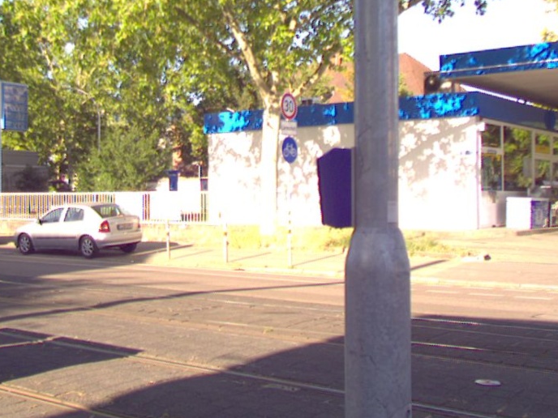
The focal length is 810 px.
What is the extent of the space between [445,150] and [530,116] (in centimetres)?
471

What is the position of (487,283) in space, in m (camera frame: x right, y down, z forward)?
(3.67, 1.28, 15.34)

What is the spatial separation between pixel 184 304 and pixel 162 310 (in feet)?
1.57

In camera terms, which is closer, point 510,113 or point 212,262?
point 212,262

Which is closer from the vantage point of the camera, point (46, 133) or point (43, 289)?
point (43, 289)

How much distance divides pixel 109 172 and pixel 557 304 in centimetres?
2291

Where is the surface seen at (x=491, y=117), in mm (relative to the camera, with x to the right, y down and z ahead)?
(6019, -2604, 24417)

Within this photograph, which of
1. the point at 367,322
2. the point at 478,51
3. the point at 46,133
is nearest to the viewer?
the point at 367,322

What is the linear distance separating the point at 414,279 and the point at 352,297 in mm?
4684

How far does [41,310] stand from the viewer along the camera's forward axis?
930 cm

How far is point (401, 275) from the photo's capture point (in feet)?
54.4

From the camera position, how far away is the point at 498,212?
25.2m

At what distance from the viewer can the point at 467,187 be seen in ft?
78.4

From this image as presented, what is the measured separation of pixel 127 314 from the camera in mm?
9271

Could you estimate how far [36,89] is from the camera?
53641 millimetres

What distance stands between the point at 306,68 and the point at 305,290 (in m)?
7.93

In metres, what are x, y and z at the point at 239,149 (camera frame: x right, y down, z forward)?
(-1.41, -2.03, 28.25)

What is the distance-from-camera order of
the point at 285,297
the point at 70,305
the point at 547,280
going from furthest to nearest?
the point at 547,280
the point at 285,297
the point at 70,305

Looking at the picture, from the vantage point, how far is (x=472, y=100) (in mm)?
23652

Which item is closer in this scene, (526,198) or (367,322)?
(367,322)

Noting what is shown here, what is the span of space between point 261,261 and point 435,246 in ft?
13.3

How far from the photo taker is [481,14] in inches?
841

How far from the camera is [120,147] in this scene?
32.1m
